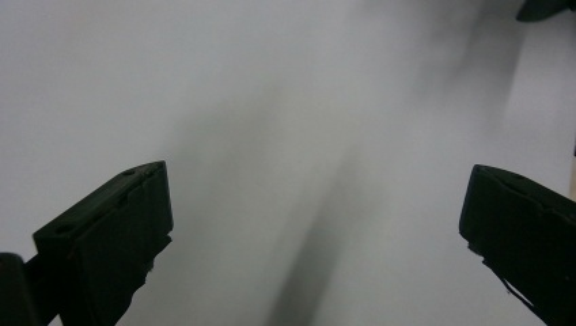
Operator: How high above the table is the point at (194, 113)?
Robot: 0.0 centimetres
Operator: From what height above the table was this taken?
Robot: 17.3 centimetres
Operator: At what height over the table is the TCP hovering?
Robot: 6.5 centimetres
